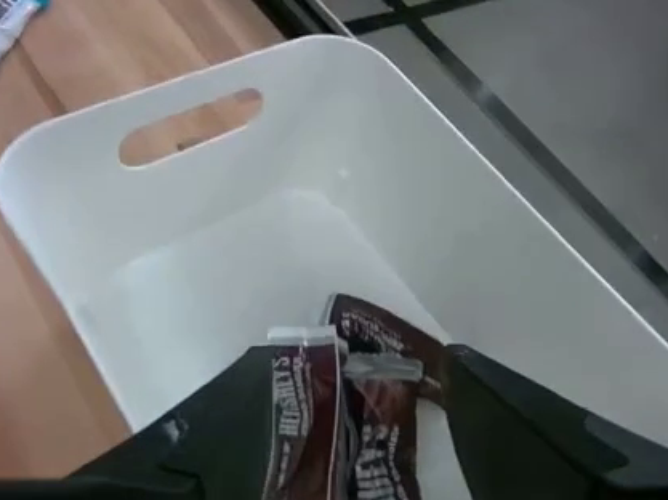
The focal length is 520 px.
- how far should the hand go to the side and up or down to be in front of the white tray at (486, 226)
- Slide 1.9in to the right and 0.4in up.
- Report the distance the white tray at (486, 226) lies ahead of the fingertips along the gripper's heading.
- Roughly 3.3in ahead of the tips.
